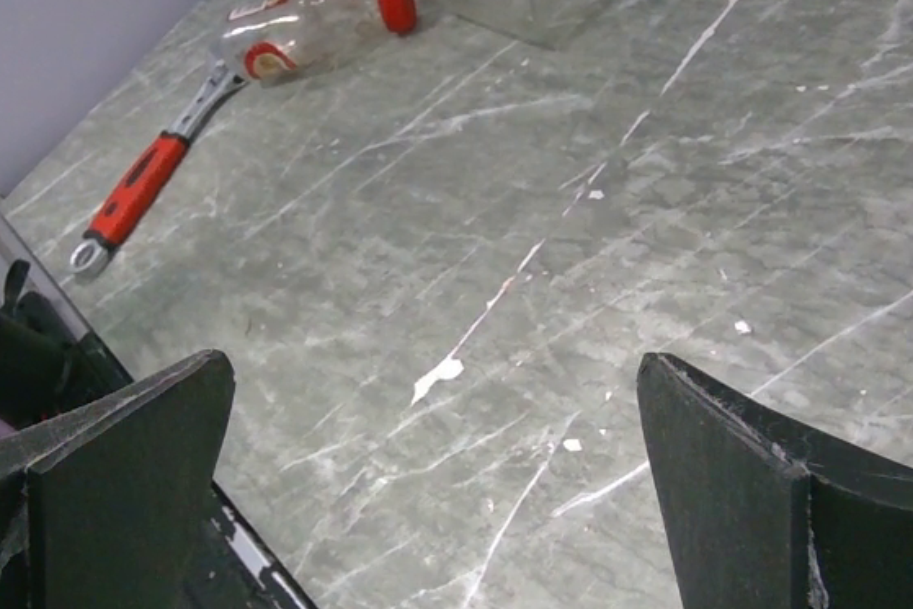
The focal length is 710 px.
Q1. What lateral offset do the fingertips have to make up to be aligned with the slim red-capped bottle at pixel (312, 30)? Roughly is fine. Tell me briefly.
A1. It's 108 millimetres to the left.

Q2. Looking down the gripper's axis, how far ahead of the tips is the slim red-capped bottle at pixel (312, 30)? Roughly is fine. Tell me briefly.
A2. About 402 millimetres along the axis.

